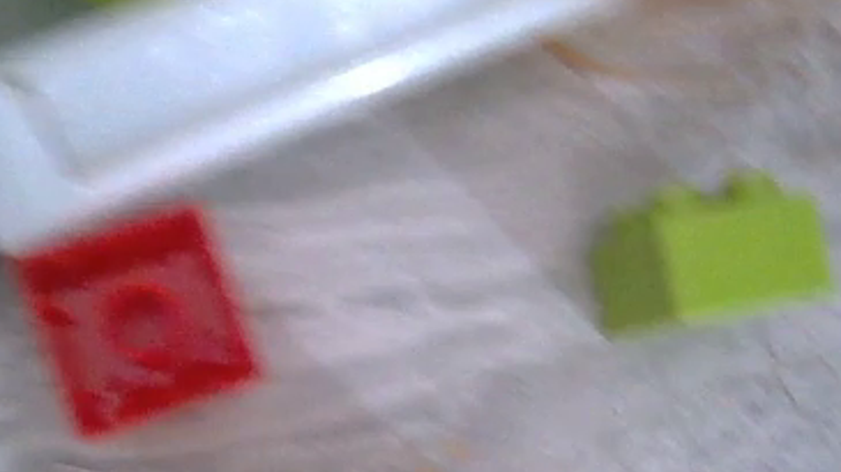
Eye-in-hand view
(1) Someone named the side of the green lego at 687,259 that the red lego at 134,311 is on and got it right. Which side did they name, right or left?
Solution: Left.
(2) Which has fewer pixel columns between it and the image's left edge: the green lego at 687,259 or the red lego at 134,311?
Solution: The red lego.
